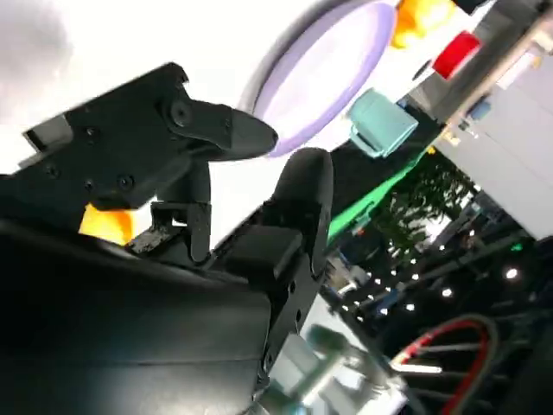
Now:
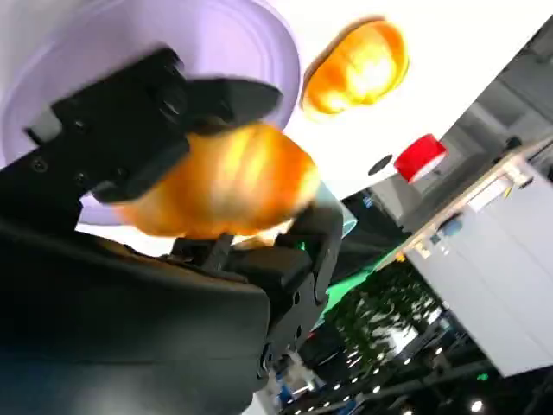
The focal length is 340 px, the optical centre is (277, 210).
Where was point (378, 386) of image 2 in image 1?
[416, 274]
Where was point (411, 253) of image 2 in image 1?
[441, 144]
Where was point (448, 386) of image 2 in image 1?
[483, 262]
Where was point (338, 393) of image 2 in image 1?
[379, 286]
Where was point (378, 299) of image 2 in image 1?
[409, 195]
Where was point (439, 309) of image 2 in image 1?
[470, 193]
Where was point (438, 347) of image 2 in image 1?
[471, 230]
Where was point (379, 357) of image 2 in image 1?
[416, 247]
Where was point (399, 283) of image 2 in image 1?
[428, 175]
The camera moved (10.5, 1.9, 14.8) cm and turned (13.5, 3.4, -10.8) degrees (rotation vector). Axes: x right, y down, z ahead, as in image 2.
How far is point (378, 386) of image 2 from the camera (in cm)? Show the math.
Same point in image 1: (416, 274)
Lens distortion: small
Without the rotation = (416, 274) rotated by (-13.5, -3.4, 10.8) degrees = (381, 385)
Shift in x = 381 − 378 = 3 px, too small to triangulate
Depth ≈ 445.0 cm
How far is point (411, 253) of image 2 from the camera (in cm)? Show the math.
Same point in image 1: (441, 144)
Lens distortion: small
Without the rotation = (441, 144) rotated by (-13.5, -3.4, 10.8) degrees = (417, 254)
Shift in x = 417 − 411 = 6 px, too small to triangulate
Depth ≈ 255.6 cm
